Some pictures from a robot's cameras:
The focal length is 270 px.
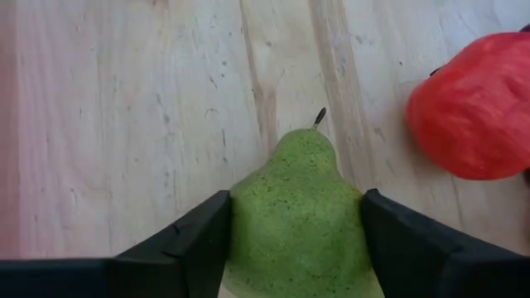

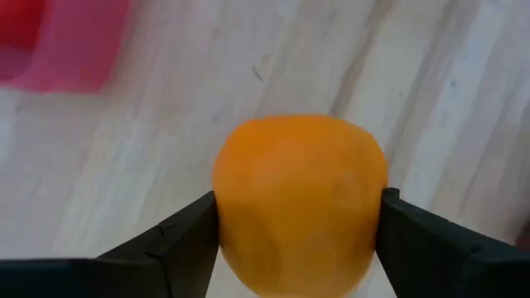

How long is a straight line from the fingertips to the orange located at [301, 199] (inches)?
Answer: Looks like 0.9 inches.
